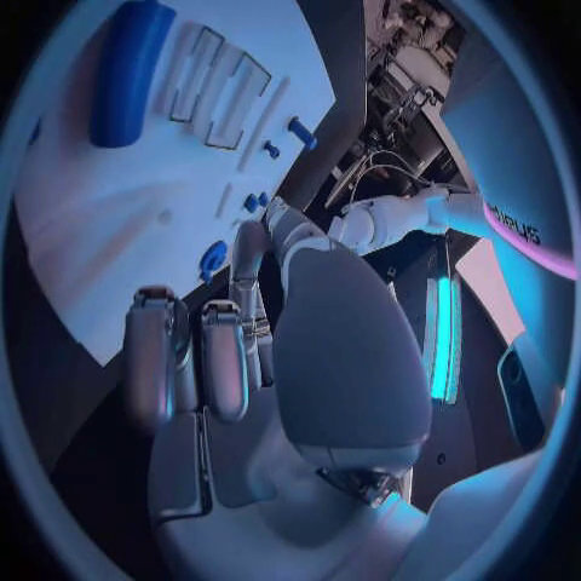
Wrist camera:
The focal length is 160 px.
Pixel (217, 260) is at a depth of 29 cm.
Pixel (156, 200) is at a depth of 11 cm.
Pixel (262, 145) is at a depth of 18 cm.
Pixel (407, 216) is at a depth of 38 cm.
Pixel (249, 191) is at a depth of 25 cm.
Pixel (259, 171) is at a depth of 22 cm.
